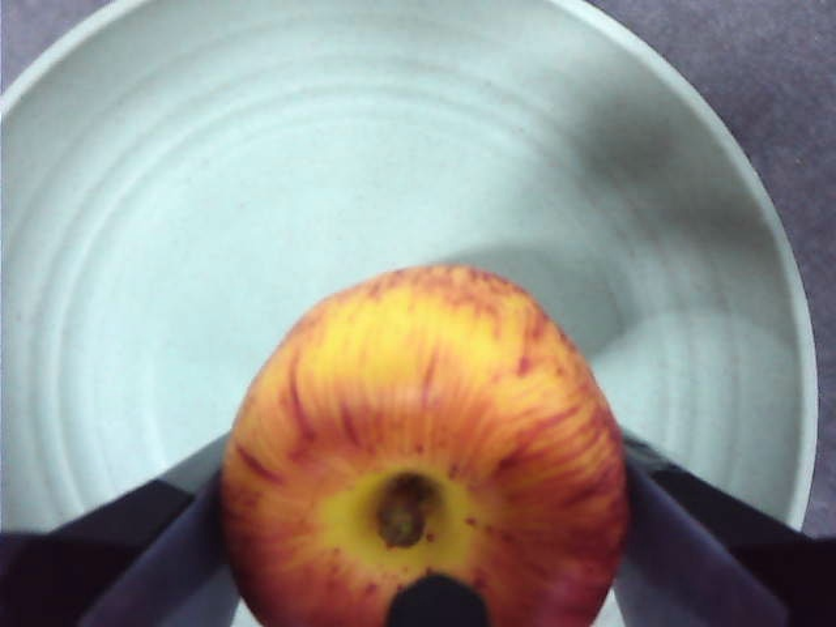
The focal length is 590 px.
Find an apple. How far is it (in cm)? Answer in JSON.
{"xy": [426, 444], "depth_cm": 8.2}
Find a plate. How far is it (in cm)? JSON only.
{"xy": [325, 170], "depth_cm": 14.9}
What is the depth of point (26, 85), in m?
0.133
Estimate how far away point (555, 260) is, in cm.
14.7
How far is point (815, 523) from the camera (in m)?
0.148
